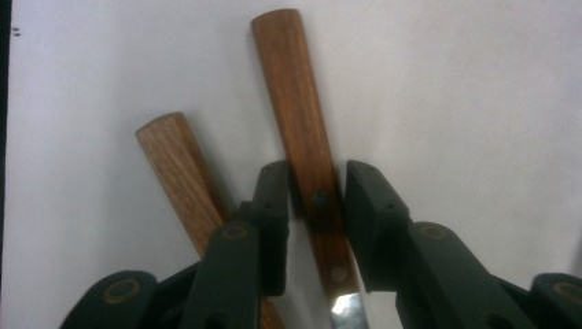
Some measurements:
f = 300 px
The point at (405, 74) appears at a camera distance of 4.1 in.
The point at (159, 187) and the point at (147, 130) sit about 0.9 in from each other.
From the look of it, the point at (67, 76) is 4.1 in from the camera.
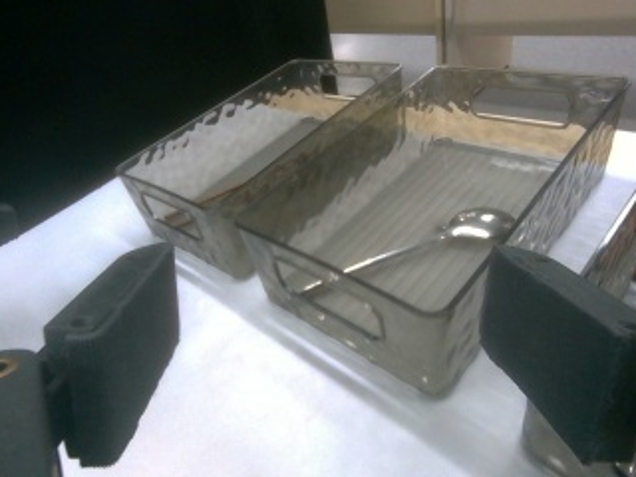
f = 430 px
The point at (247, 207) appears at a camera distance of 11.5 in.
The point at (388, 223) and the point at (185, 235) sit about 6.8 in from each other.
From the look of it, the point at (271, 197) is 12.0 in from the camera.
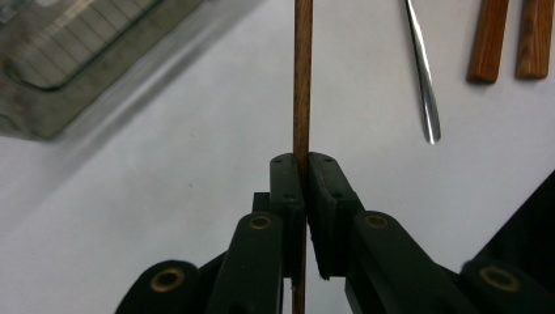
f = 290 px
The point at (176, 213) appears at a camera distance of 6.8 in.
The point at (359, 187) and the point at (176, 213) sit about 4.5 in from each other.
From the look of it, the point at (405, 113) is 7.4 in from the camera.
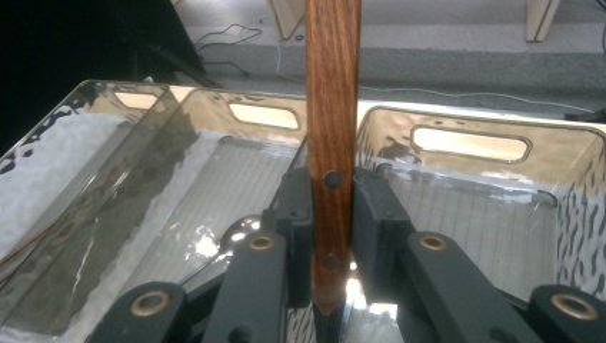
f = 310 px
The point at (299, 80) appears at a camera distance of 64.4 in.
The point at (536, 45) and the point at (62, 262) sit about 64.5 in from each other.
From the look of it, the point at (478, 33) is 54.0 in from the camera.
